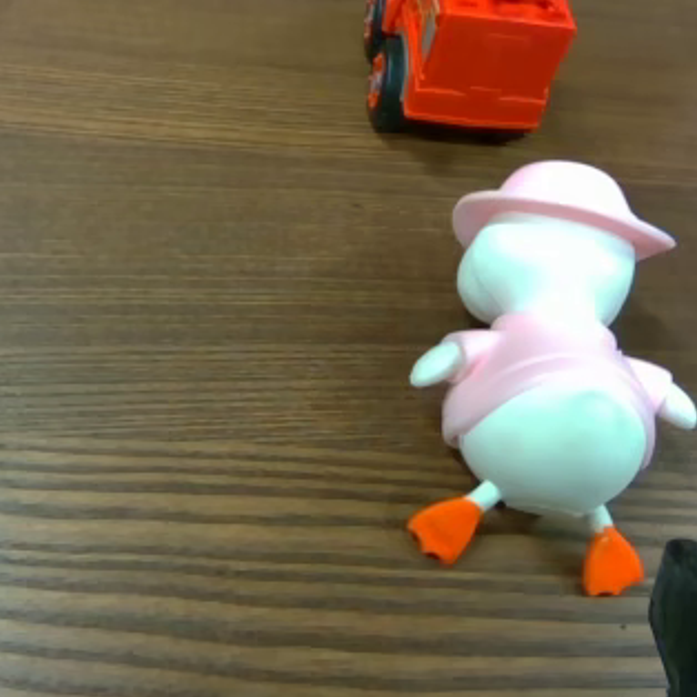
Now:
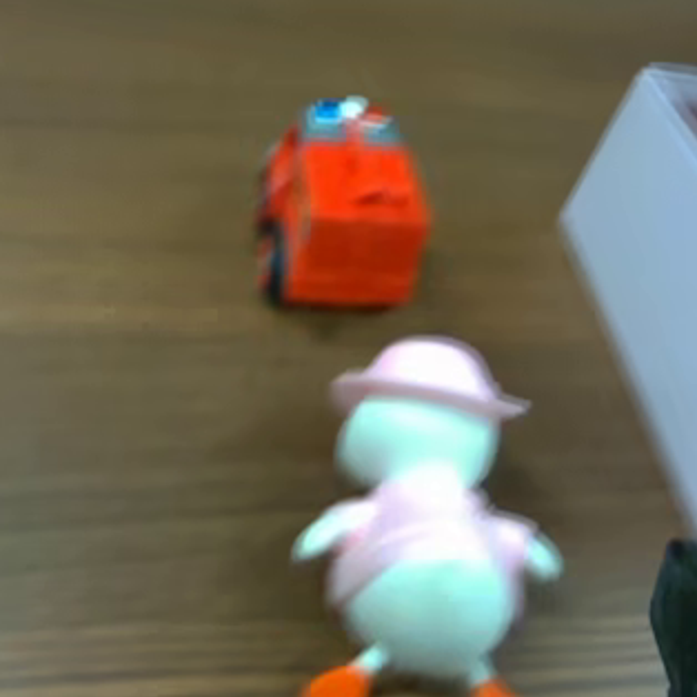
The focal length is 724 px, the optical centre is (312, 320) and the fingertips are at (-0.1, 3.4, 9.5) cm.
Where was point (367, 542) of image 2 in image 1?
[489, 372]
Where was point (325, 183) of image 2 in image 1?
out of view
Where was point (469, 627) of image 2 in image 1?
[600, 466]
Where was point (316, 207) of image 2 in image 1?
[445, 4]
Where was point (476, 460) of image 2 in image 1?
[615, 294]
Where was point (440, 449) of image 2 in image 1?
[577, 277]
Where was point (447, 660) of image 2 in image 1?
[571, 499]
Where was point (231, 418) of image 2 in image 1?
[337, 244]
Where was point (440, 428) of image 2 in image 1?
[579, 254]
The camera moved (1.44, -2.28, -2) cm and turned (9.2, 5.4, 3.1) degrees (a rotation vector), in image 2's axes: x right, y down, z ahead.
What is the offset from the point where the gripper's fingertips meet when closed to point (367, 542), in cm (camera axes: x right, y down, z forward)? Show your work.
In image 1: (489, 372)
Lens distortion: small
With the camera's turn undone = (489, 372) rotated by (-9.2, -5.4, -3.1) degrees = (427, 481)
Shift in y = 481 - 542 = -61 px
Pixels from centre = 481 - 320 = 161 px
Depth = (focal length × move down - pixels from centre × move ahead) / shift = (724 × (-2.28) - 161 × (-2)) / (-61) = (-1650.72 - (-322)) / (-61) = -1328.72 / (-61) = 21.8 cm
Right of the camera = (x - centre x) × depth / focal length = (367 - 312) × 21.8 / 724 = 1.7 cm
Down from the camera = (y - centre y) × depth / focal length = (542 - 320) × 21.8 / 724 = 6.7 cm
Offset = (right, down, depth) - fingertips = (1.7, 6.7, 21.8) - (-0.1, 3.4, 9.5) = (1.8, 3.3, 12.3) cm
Is that point where the fingertips would close? no
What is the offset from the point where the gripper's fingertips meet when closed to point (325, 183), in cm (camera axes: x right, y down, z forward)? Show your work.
In image 1: out of view, so can't triangulate
Estimated depth ≈ 27.2 cm
Right of the camera = (x - centre x) × depth / focal length = (325 - 312) × 27.2 / 724 = 0.5 cm
Down from the camera = (y - centre y) × depth / focal length = (183 - 320) × 27.2 / 724 = -5.1 cm
Offset = (right, down, depth) - fingertips = (0.5, -5.1, 27.2) - (-0.1, 3.4, 9.5) = (0.6, -8.5, 17.7) cm
Is that point where the fingertips would close? no
